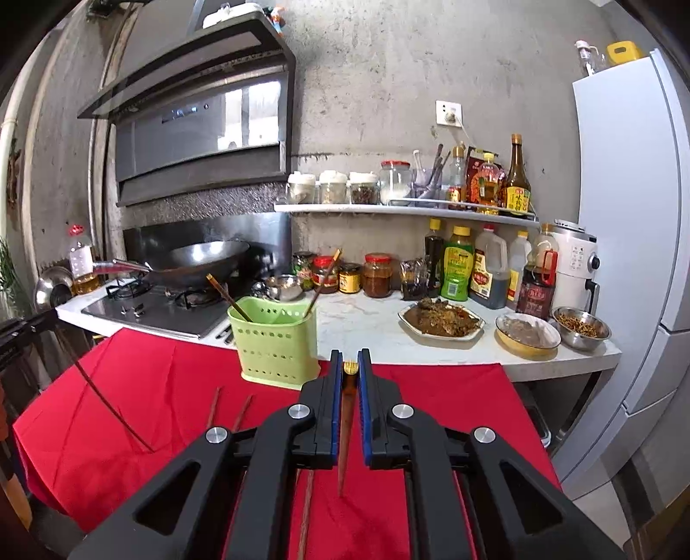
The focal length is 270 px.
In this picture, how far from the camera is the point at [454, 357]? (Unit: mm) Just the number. 529
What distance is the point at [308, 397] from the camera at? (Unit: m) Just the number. 0.085
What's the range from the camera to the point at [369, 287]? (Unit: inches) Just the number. 33.2
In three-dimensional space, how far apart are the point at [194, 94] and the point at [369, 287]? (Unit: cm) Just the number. 98.1
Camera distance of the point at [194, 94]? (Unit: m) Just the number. 0.646
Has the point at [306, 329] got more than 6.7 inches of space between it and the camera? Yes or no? Yes
